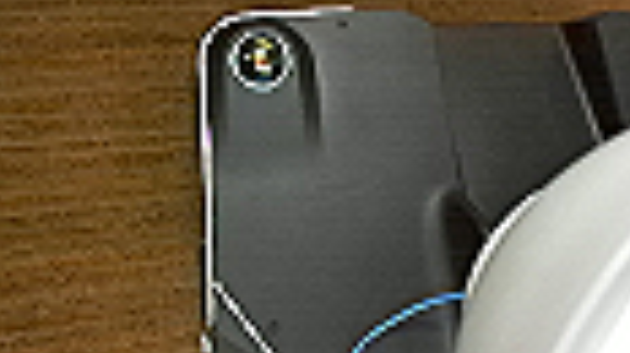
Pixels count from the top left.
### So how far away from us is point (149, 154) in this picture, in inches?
27.3 inches.

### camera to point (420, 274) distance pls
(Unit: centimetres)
41.9 centimetres.

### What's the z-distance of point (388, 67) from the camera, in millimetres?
475 millimetres.

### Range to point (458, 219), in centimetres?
44.0 centimetres.

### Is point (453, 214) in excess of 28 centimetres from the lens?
Yep.

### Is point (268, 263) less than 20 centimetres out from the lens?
Nope.

